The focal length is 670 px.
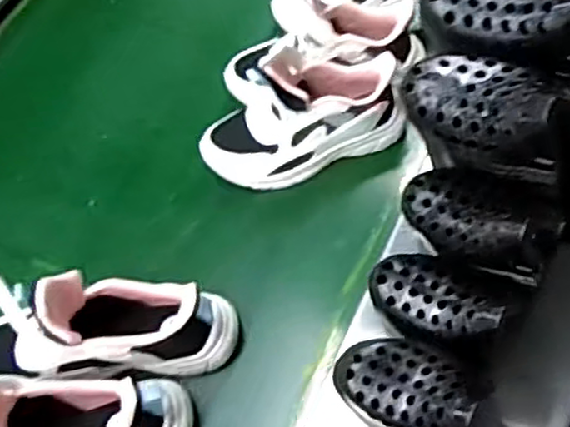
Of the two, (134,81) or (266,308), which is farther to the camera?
(134,81)

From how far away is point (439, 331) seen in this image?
0.536 metres

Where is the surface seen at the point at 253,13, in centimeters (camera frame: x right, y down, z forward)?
(-3.3, -28.1, 100.8)

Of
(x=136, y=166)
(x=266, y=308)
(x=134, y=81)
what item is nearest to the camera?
(x=266, y=308)

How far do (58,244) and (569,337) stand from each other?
0.542m

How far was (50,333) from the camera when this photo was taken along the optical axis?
0.615 meters

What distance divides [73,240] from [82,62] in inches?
11.82

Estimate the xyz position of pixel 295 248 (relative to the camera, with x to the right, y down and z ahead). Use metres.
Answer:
(0.016, 0.040, 0.756)

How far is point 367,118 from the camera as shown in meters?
0.735

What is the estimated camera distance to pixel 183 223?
77.9 cm

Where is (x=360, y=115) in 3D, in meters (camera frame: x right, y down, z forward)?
(0.085, -0.105, 0.732)

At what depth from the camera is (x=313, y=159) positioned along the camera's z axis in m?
0.761

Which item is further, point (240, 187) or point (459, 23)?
point (240, 187)

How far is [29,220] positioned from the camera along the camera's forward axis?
0.813m

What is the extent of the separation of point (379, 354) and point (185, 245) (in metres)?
0.305

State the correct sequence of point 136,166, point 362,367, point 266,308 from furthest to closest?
point 136,166
point 266,308
point 362,367

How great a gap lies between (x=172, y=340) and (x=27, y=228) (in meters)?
0.244

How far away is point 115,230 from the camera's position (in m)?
0.781

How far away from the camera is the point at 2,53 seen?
940mm

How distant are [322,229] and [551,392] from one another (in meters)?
0.305

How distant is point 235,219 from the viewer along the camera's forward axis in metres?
0.772

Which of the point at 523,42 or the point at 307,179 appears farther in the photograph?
the point at 307,179

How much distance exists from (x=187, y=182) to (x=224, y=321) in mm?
188
